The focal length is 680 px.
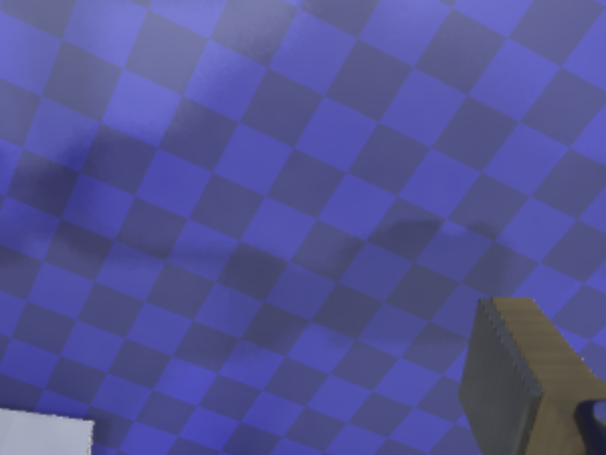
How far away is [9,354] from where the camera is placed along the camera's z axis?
0.542 feet

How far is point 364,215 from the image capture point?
0.152 metres

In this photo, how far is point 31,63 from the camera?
12.8 centimetres

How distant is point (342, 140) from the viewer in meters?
0.142

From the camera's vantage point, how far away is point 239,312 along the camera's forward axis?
0.163 meters

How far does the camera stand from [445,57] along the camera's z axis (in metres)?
0.135

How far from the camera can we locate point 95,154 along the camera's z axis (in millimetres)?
139

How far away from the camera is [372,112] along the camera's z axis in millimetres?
139
